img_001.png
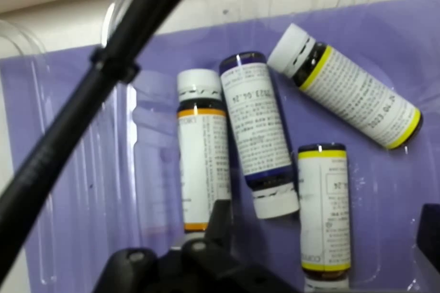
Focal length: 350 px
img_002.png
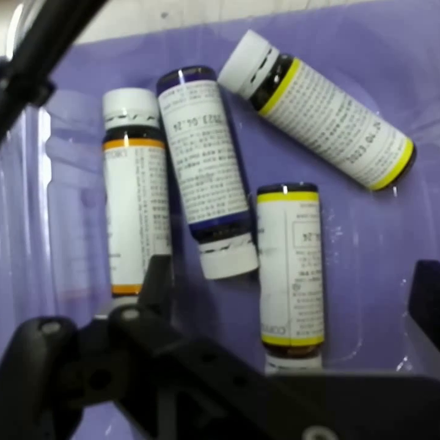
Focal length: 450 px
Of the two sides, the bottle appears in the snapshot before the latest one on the right.
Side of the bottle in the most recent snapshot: right.
